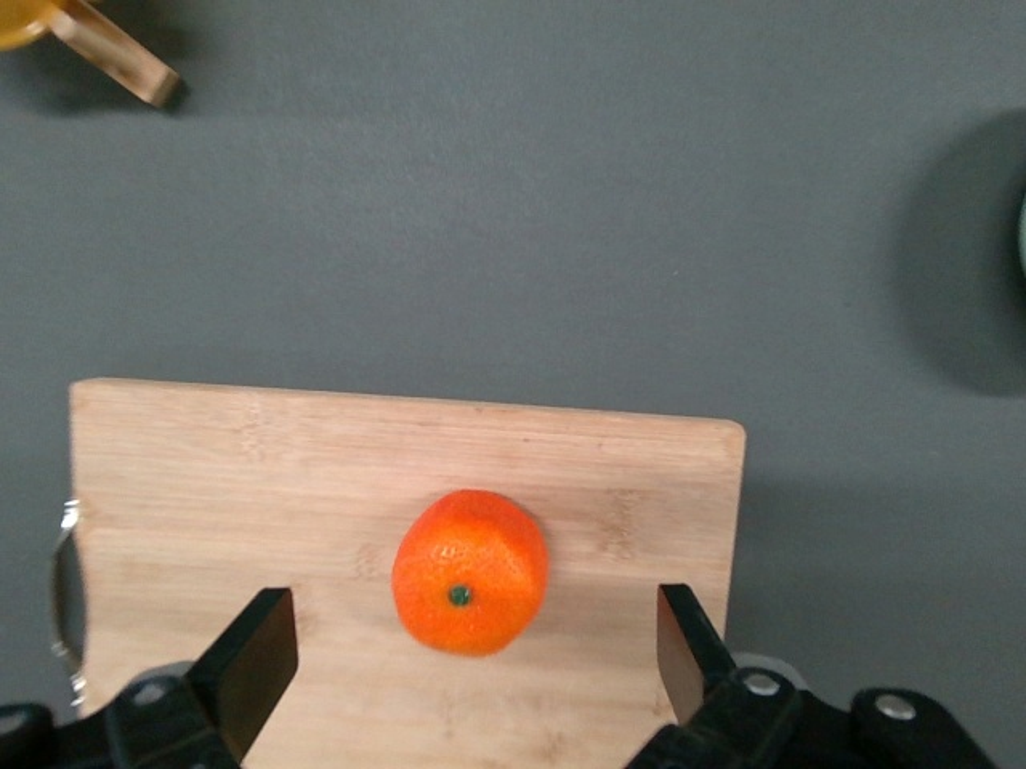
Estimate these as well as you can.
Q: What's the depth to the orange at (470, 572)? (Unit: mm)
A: Around 254 millimeters
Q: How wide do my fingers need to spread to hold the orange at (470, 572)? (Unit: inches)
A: Around 2.6 inches
